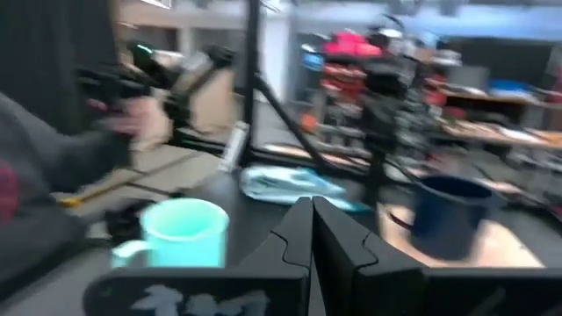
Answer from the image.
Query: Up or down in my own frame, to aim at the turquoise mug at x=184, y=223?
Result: Down
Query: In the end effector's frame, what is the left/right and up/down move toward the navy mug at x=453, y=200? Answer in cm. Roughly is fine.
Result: 19 cm to the right; 10 cm down
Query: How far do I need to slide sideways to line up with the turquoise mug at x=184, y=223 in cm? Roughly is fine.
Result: 13 cm to the left
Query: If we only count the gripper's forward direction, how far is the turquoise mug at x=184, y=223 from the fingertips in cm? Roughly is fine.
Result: 20 cm
